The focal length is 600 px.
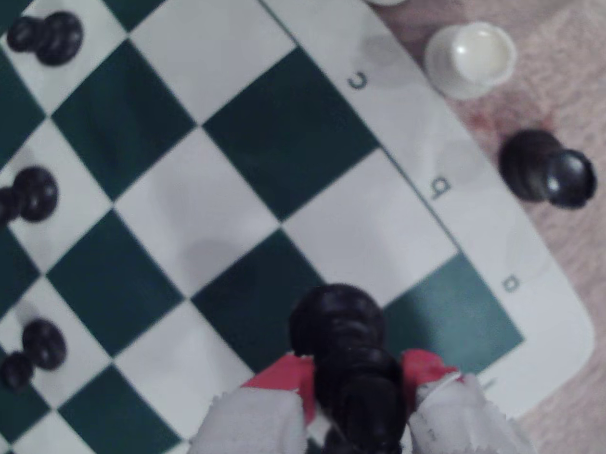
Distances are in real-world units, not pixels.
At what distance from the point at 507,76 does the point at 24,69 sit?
14.9 cm

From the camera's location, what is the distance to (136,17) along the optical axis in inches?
6.49

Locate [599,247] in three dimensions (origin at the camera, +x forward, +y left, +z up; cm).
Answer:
(16.8, -9.3, -0.6)

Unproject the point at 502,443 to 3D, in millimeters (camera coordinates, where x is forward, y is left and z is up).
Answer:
(81, -30, -33)

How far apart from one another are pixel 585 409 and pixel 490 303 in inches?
2.29

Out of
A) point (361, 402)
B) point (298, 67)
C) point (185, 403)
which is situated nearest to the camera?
point (361, 402)

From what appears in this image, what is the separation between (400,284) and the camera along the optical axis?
174 mm

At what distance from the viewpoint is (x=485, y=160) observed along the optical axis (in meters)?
0.16

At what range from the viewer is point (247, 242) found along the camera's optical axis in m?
0.17

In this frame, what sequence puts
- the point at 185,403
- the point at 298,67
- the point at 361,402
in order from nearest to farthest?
the point at 361,402
the point at 298,67
the point at 185,403

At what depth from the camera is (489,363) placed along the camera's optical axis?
0.580 ft

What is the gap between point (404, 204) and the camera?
0.17 meters

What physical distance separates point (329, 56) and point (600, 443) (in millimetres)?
164

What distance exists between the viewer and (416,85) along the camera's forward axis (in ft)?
0.53

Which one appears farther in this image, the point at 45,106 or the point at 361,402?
the point at 45,106

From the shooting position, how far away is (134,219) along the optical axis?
177mm

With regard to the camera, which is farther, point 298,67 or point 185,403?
point 185,403

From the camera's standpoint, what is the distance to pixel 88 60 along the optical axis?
168 mm

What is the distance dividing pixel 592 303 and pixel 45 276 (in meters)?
0.18

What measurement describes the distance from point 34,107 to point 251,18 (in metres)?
0.08

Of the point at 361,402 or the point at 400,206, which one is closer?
the point at 361,402

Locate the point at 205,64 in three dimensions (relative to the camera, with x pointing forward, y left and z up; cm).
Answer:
(16.6, 2.9, 4.8)
